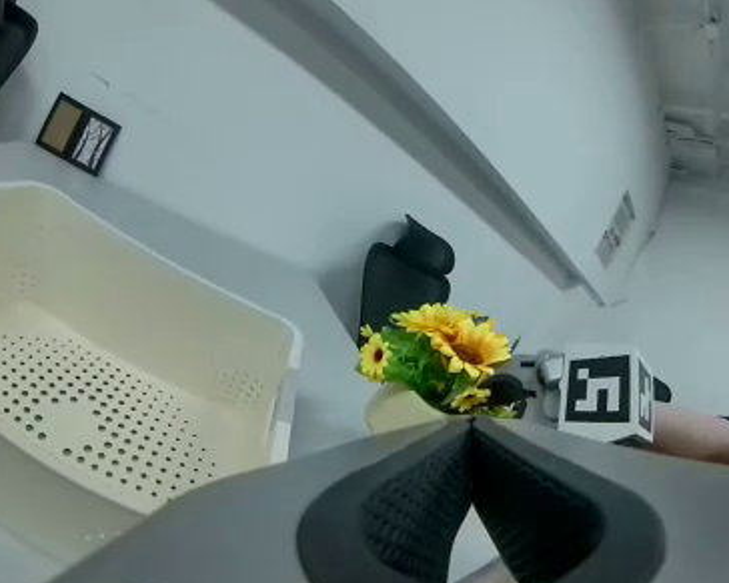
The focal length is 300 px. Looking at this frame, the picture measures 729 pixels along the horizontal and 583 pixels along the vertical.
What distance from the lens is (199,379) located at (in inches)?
12.79

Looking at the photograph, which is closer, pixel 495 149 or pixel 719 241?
pixel 495 149

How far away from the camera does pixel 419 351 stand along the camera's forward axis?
0.290m

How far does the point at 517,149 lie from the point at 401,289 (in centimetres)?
68.9

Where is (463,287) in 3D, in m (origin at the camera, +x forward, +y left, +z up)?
(1.320, -0.443, 0.017)

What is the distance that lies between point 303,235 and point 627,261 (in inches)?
87.42

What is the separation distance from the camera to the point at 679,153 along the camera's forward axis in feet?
4.273

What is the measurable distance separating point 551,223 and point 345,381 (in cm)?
119.3

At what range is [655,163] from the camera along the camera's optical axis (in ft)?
4.434

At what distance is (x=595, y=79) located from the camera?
0.918m

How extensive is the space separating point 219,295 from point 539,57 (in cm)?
126.5

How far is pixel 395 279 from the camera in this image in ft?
3.363

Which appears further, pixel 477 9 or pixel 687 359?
pixel 687 359

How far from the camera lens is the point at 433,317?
30.6 cm

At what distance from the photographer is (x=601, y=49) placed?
0.854 meters

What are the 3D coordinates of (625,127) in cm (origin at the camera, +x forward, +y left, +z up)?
(110.7, -137.0, 94.3)

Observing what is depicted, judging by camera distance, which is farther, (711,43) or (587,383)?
(711,43)

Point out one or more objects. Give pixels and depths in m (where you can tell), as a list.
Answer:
- flowers [431, 343]: 0.283 m
- cream basket [133, 267]
